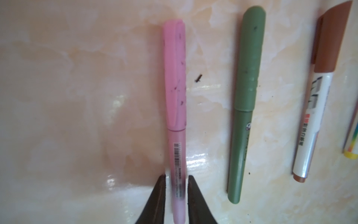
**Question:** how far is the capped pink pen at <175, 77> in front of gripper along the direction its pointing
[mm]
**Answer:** 8 millimetres

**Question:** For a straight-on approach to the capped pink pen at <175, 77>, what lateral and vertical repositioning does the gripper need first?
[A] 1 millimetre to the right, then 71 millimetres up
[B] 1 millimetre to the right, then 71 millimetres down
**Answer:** [A]

